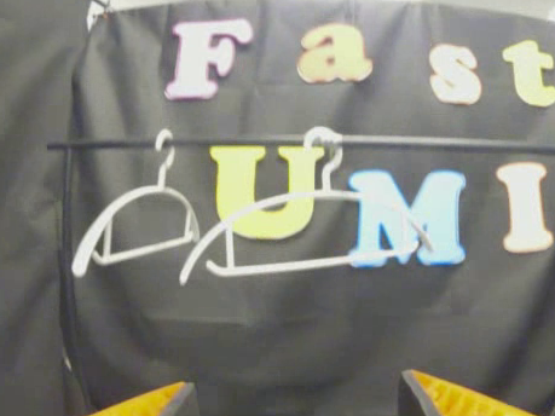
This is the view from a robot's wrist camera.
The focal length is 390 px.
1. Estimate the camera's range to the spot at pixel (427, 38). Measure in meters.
Approximately 1.137 m.
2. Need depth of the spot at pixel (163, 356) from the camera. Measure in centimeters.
Approximately 105.5 cm.
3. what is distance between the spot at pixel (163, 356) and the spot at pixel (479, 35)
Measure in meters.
Approximately 1.609 m.
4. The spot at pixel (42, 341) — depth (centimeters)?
Approximately 94.8 cm.
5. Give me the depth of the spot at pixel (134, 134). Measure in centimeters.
Approximately 117.2 cm.
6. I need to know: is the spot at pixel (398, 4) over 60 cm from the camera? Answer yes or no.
Yes.
